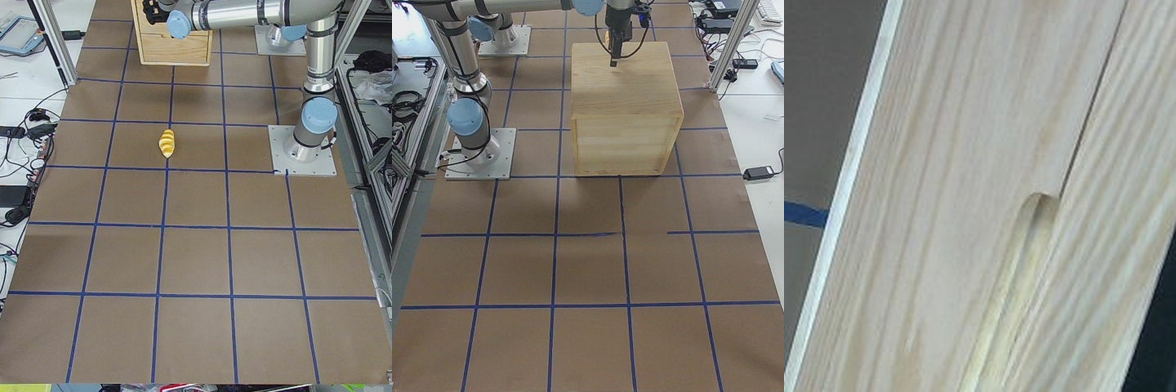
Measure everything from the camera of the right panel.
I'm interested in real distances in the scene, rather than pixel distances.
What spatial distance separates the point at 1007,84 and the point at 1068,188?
0.056 meters

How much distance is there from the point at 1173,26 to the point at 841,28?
0.193 meters

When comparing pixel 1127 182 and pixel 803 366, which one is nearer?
pixel 1127 182

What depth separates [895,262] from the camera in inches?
12.52

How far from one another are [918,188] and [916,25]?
3.05 inches

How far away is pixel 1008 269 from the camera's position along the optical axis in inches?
9.94

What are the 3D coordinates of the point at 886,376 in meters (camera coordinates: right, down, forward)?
(-0.037, 0.072, 0.304)

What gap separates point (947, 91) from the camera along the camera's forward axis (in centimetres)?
30.9

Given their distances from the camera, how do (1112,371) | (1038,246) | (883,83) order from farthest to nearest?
(883,83) → (1038,246) → (1112,371)

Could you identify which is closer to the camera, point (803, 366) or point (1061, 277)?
point (1061, 277)

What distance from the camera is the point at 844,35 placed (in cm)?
36.5

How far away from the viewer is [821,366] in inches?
14.02

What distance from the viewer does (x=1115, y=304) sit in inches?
8.16

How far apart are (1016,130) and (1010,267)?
0.150 feet

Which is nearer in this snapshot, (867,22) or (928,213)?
(928,213)

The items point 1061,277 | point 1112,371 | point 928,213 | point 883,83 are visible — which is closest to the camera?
point 1112,371

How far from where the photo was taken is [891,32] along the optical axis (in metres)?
0.363

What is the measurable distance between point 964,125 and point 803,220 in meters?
0.123

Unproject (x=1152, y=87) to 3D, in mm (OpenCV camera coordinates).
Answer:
(46, -29, 214)

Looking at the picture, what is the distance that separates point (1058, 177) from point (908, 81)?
124 millimetres

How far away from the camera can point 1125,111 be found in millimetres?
220

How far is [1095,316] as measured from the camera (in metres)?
0.212

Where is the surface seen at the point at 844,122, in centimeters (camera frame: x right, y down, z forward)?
(-6.6, -3.5, 37.5)
